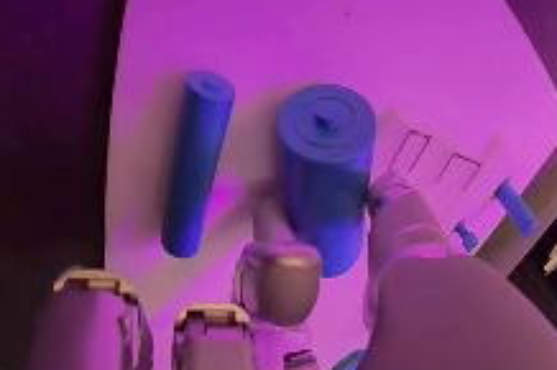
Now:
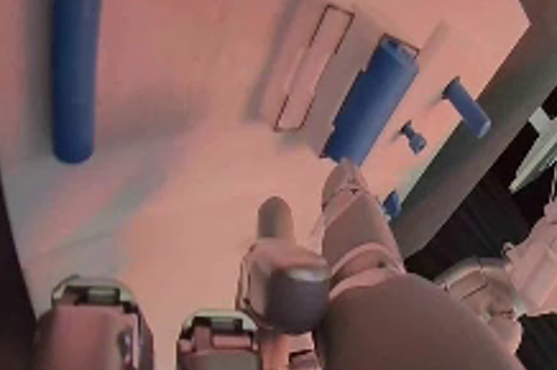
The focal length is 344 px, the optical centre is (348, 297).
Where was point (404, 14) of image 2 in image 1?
[467, 130]
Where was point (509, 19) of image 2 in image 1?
[554, 121]
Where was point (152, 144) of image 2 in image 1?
[243, 240]
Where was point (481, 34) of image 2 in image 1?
[530, 138]
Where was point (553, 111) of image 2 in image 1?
out of view
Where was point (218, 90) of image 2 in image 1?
hidden
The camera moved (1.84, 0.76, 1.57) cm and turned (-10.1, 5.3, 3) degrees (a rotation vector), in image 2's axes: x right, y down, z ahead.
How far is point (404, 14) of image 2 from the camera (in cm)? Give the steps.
In image 1: (467, 130)
Lens distortion: too large to triangulate
Depth by eye: about 16.3 cm
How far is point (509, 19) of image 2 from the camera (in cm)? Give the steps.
In image 1: (554, 121)
Lens distortion: too large to triangulate
Depth by eye: about 24.1 cm
